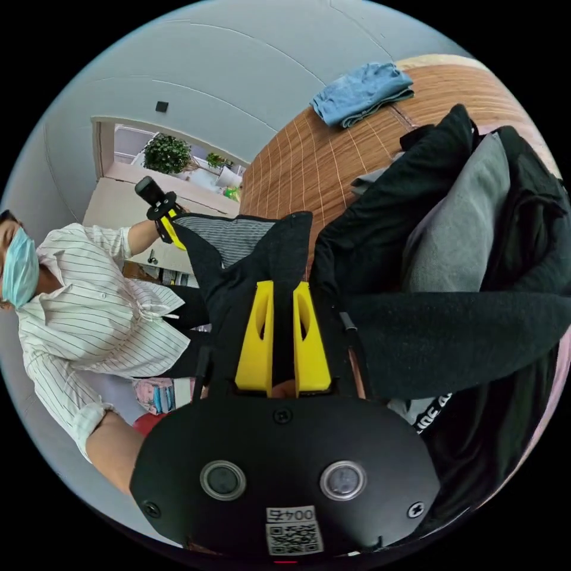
Could you estimate how far the surface at [241, 356] is from the camera (centimeters)? Answer: 7.0
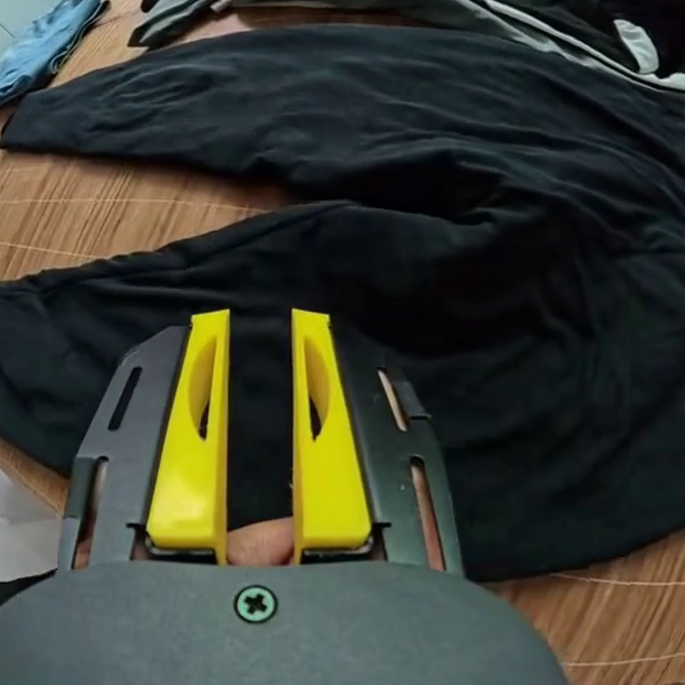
Could you estimate how far the surface at [297, 299] is from the camera (centimeters)? Answer: 23.6
